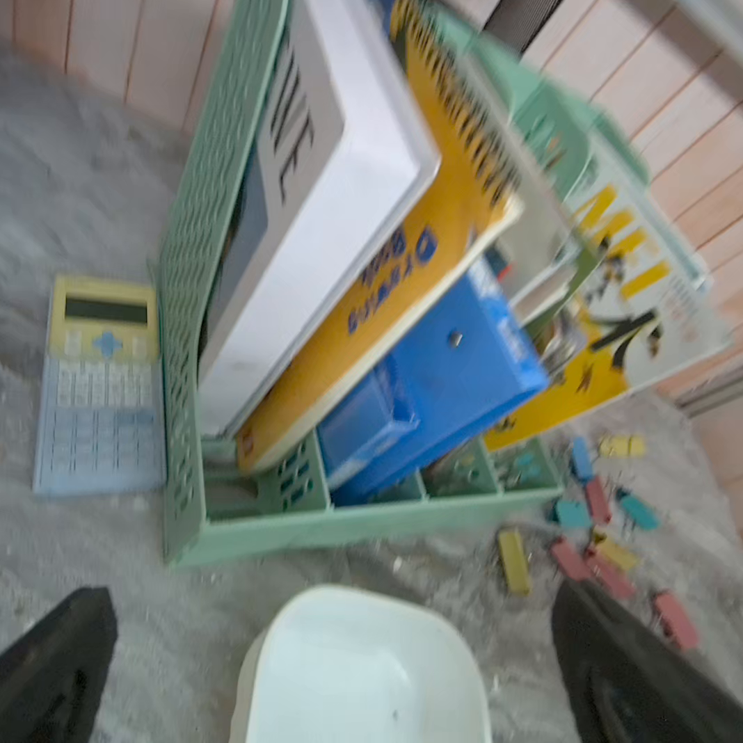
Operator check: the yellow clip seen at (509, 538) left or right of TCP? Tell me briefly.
Right!

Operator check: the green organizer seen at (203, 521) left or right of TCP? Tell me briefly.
Left!

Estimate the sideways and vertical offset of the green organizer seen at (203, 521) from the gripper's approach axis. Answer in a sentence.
Go 72 mm to the left and 114 mm down.

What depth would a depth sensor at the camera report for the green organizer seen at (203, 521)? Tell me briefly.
Close to 258 mm.

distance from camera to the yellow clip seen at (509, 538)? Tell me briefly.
Close to 468 mm.

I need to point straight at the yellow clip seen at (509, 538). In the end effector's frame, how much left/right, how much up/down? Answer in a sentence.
Aligning the claw with the yellow clip seen at (509, 538) in gripper coordinates takes 176 mm to the right and 293 mm down.

